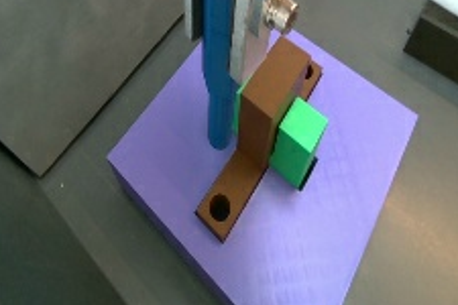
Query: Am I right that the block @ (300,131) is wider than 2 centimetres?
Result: Yes.
